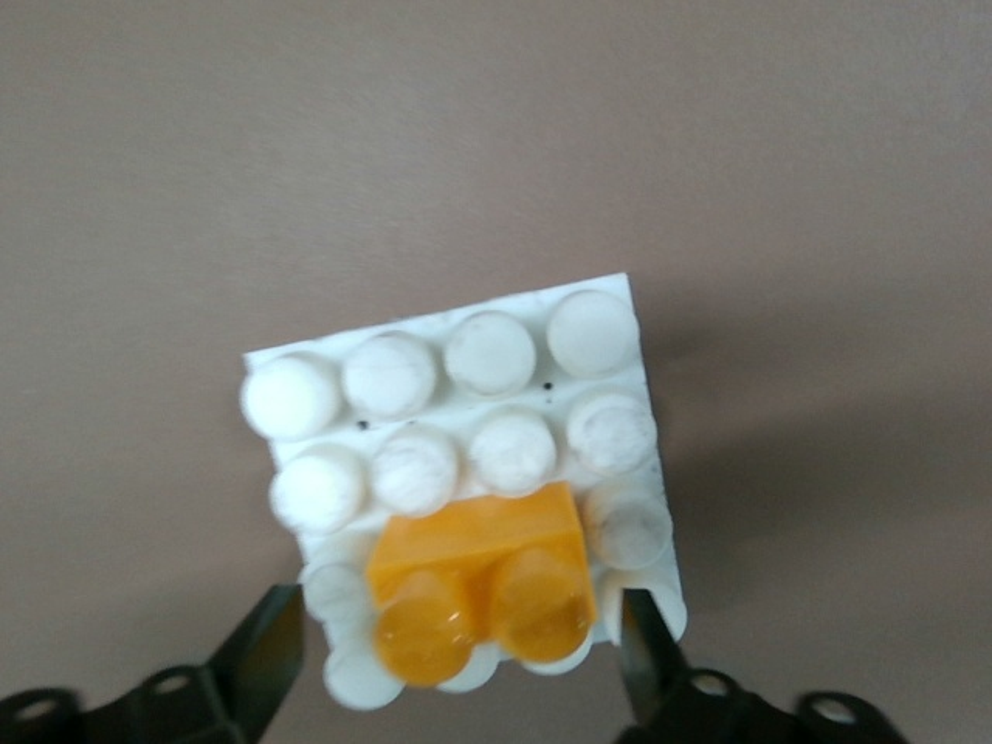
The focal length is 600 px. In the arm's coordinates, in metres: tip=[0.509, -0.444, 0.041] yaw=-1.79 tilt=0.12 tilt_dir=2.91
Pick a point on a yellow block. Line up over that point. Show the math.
Yellow block: at (487, 569)
Where the gripper would land: (463, 605)
Error right in the picture ≈ 0.006 m
Error up in the picture ≈ 0.009 m
Picture right, in the arm's axes = (cos(yaw), sin(yaw)) = (cos(-1.79), sin(-1.79)) = (-0.217, -0.976)
Picture up, in the arm's axes = (-sin(yaw), cos(yaw)) = (0.976, -0.217)
Move = error right * picture right + error up * picture up = 0.006 * (-0.217, -0.976) + 0.009 * (0.976, -0.217) = (0.007, -0.008) m
New position = tip + move = (0.509, -0.444) + (0.007, -0.008) = (0.516, -0.452) m
Length of the move = sqrt(0.007^2 + (-0.008)^2) = 0.011 m
Lined up before the move (within 0.02 m)? 0.011 < 0.02, so yes
